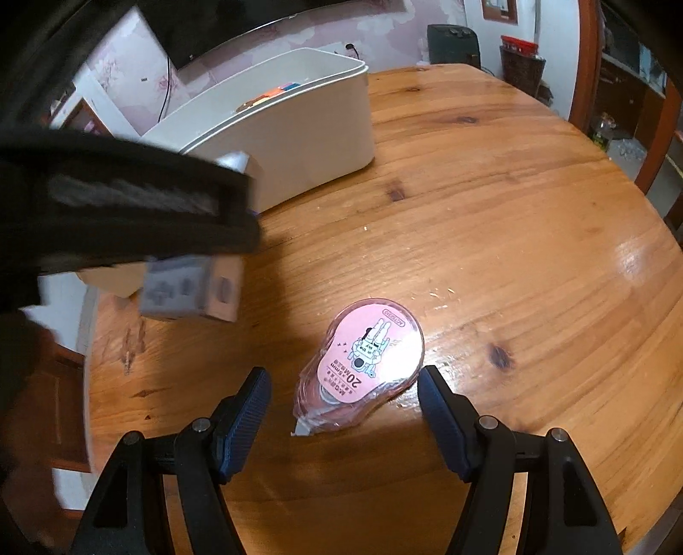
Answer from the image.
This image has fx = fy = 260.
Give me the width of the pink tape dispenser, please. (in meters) ~0.039 m
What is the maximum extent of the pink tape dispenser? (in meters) ~0.069 m
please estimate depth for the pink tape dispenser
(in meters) ~0.115 m
